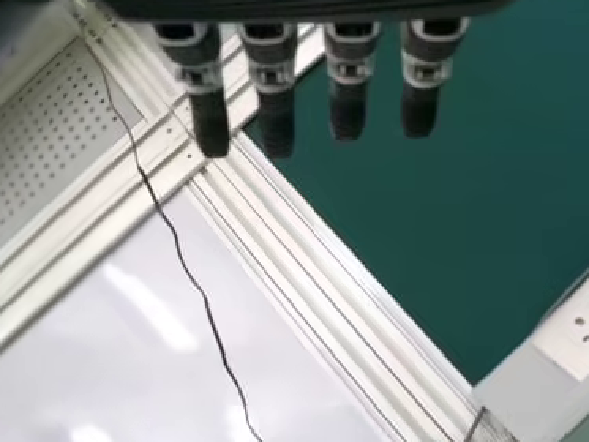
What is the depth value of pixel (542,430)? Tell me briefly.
Pixel (542,430) appears at a camera distance of 53.9 centimetres.
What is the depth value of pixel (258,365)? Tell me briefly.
Pixel (258,365) appears at a camera distance of 73.3 centimetres.
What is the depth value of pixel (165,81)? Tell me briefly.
Pixel (165,81) appears at a camera distance of 86.9 centimetres.
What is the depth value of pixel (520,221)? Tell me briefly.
Pixel (520,221) appears at a camera distance of 68.9 centimetres.
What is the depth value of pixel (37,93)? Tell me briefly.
Pixel (37,93) appears at a camera distance of 91.4 centimetres.
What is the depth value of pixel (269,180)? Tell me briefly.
Pixel (269,180) appears at a camera distance of 79.8 centimetres.
